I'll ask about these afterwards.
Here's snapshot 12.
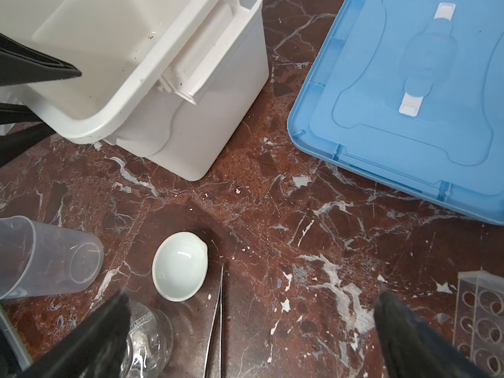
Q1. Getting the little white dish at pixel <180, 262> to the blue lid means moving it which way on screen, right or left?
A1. right

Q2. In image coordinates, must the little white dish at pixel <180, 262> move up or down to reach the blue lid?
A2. up

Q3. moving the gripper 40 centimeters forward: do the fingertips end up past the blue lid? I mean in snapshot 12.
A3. yes

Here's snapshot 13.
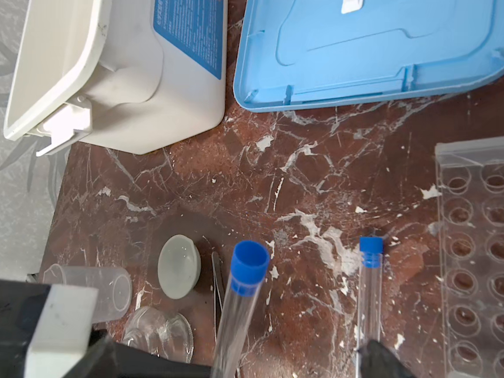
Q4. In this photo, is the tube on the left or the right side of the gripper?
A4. right

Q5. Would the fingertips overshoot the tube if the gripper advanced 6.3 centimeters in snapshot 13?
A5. no

